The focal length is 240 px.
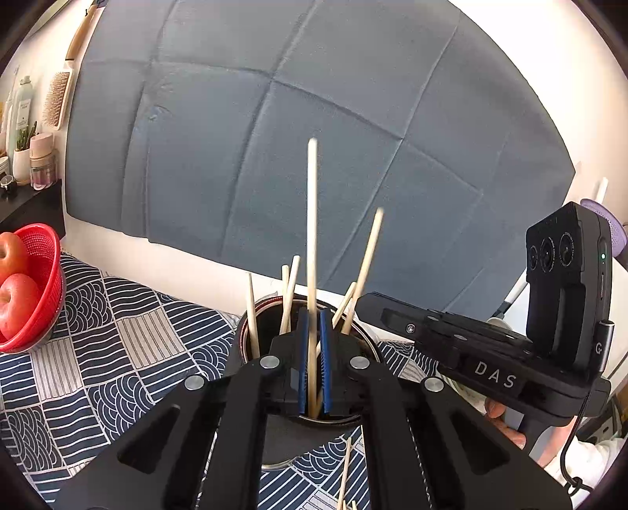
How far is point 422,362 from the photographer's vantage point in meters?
0.408

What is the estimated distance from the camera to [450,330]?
9.8 centimetres

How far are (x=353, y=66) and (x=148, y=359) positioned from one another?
460 mm

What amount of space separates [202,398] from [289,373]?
0.104 ft

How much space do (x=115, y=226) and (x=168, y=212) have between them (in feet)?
0.433

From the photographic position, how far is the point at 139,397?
0.174 m

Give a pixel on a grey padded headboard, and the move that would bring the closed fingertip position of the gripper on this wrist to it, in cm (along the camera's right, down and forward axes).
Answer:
(314,98), offset (0.2, -24.6, 14.7)

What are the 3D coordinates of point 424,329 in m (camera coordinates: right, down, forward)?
(0.058, 0.039, 0.113)

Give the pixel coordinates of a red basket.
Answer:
(43, 283)

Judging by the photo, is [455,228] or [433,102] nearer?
[433,102]

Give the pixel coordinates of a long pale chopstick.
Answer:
(312, 220)

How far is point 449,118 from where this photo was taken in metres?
0.302

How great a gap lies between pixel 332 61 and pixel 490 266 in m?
0.563

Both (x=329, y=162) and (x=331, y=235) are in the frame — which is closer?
(x=329, y=162)

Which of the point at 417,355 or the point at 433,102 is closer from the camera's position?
the point at 433,102

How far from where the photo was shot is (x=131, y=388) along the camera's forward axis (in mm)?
176

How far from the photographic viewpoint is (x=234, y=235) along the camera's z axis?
1.255 ft

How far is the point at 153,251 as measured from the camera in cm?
36.5

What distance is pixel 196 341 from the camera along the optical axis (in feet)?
0.899

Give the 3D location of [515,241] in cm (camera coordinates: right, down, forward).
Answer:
(52.3, -3.5, 46.1)

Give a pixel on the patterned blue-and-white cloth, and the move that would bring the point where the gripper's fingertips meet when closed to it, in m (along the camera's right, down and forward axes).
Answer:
(118,337), offset (-0.238, 0.066, 0.081)
